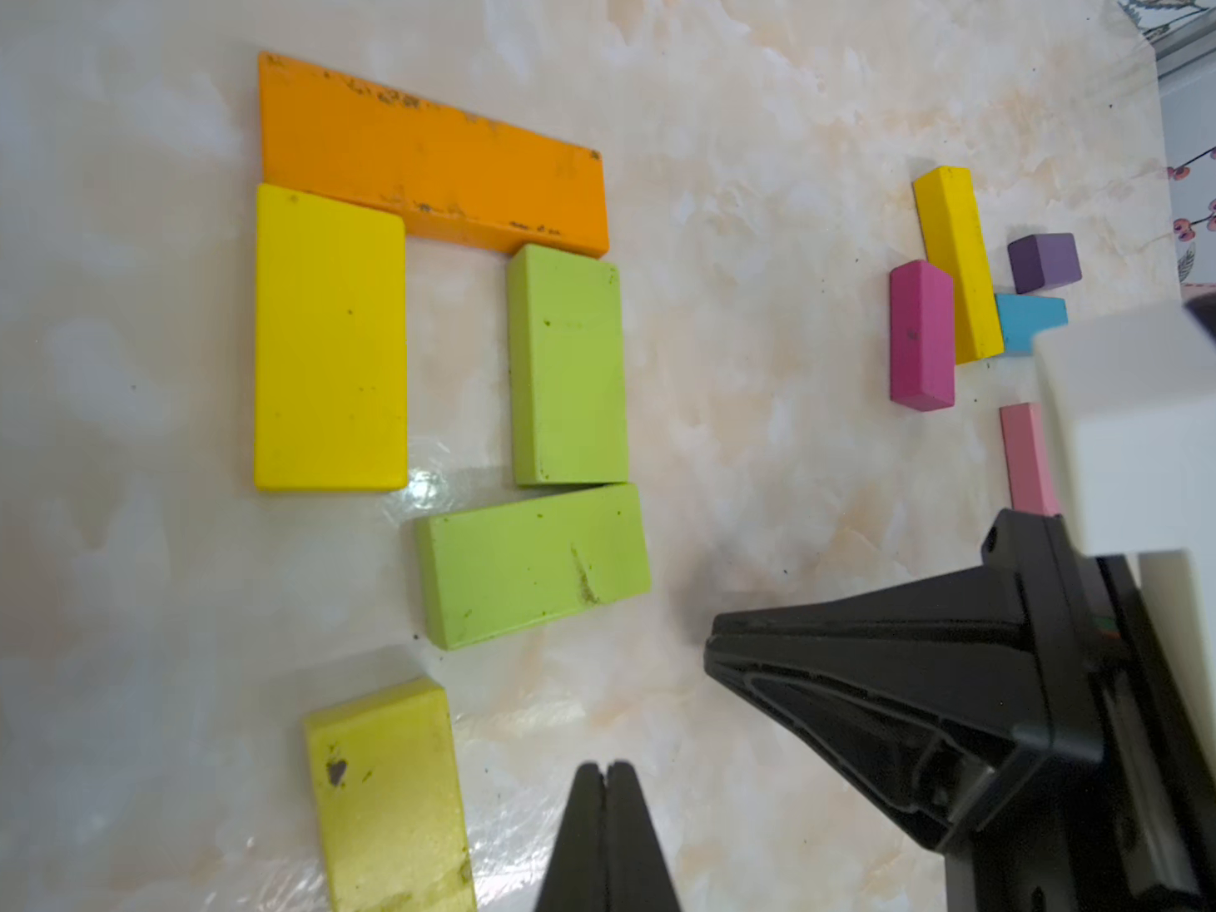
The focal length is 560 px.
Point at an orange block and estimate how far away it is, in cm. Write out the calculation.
Position in the image: (484, 185)
Edges: (261, 118), (606, 224)
Size in pixels = sqrt((606 - 261)**2 + (224 - 118)**2) = 361 px
True size ~ 8.5 cm
Distance from the camera = focal length * true size / size in pixels = 560 * 8.5 / 361 = 13.2 cm
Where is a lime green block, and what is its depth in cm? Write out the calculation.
Position in the image: (518, 563)
Edges: (423, 585), (645, 547)
Size in pixels = sqrt((645 - 423)**2 + (585 - 547)**2) = 225 px
True size ~ 6.1 cm
Distance from the camera = focal length * true size / size in pixels = 560 * 6.1 / 225 = 15.2 cm
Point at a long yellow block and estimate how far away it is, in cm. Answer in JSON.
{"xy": [945, 199], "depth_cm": 27.4}
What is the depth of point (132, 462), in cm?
11.3
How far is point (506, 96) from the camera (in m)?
0.165
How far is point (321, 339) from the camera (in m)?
0.120
